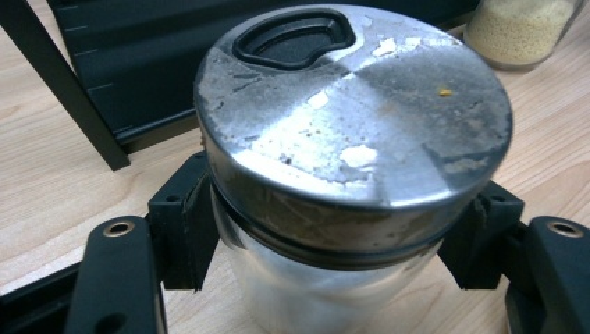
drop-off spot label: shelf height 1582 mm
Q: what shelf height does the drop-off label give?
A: the label gives a shelf height of 1582 mm.
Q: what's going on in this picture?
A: a black gripper is around a metal shaker with a worn, scuffed lid on a light wood-look surface, with a black rack and a clear container of pale grains behind it.
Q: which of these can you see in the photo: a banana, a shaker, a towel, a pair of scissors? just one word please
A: shaker
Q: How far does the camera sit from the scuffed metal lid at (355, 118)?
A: Roughly 6.0 cm.
